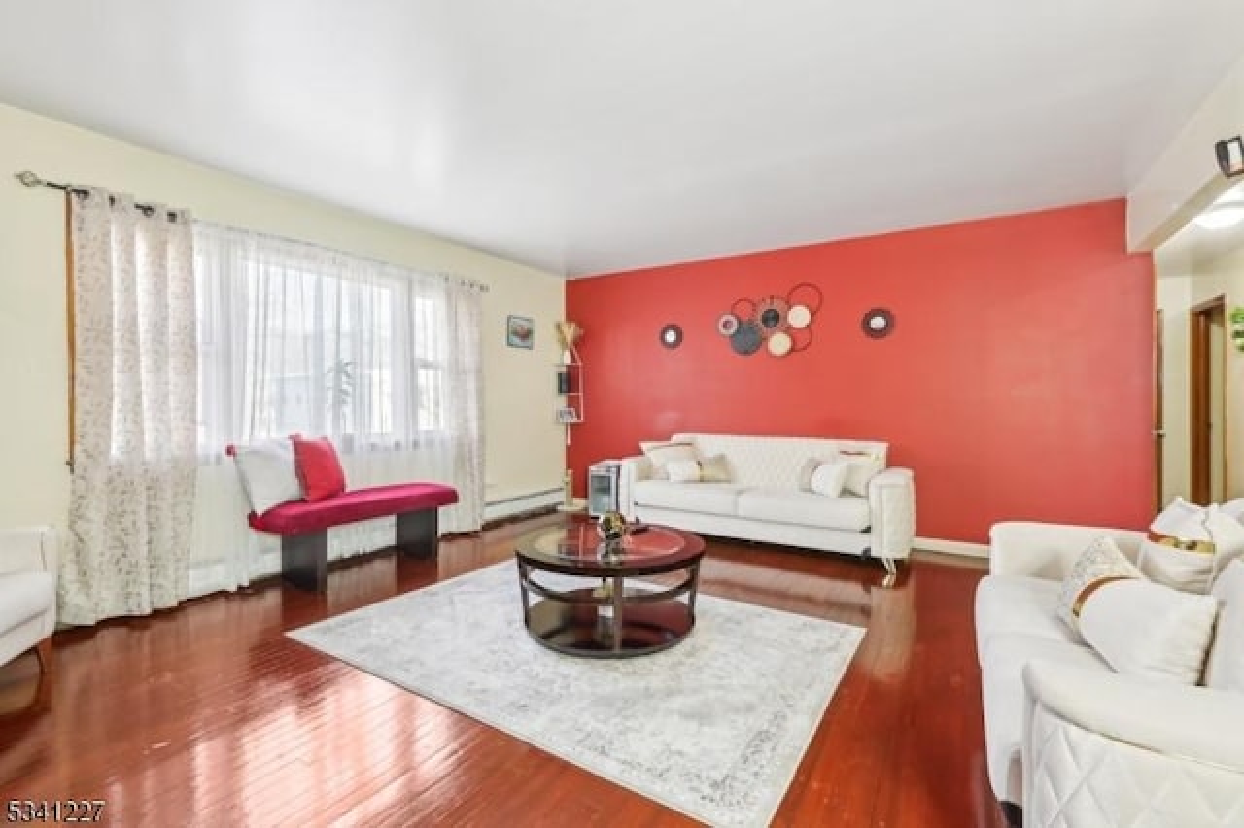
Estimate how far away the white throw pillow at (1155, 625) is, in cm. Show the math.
Edge pixels: (1078, 613), (1210, 644)
Real size ≈ 34.2 cm
Size in the image = √((1210 − 1078)² + (644 − 613)²) = 136 px
Focal length ≈ 570 px
Distance from the camera = focal length × real size / size in the image = 570 × 34.2 / 136 = 143.3 cm
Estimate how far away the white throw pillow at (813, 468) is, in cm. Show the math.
Edge pixels: (820, 456), (799, 489)
Real size ≈ 30.6 cm
Size in the image = √((820 − 799)² + (489 − 456)²) = 39 px
Distance from the camera = focal length × real size / size in the image = 570 × 30.6 / 39 = 447.2 cm
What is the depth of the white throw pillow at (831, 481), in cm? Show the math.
Edge pixels: (809, 478), (847, 478)
Real size ≈ 27.6 cm
Size in the image = 847 − 809 = 38 px
Distance from the camera = focal length × real size / size in the image = 570 × 27.6 / 38 = 414.0 cm
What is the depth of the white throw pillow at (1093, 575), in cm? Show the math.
Edge pixels: (1057, 609), (1125, 553)
Real size ≈ 29.0 cm
Size in the image = √((1125 − 1057)² + (609 − 553)²) = 88 px
Distance from the camera = focal length × real size / size in the image = 570 × 29.0 / 88 = 187.8 cm
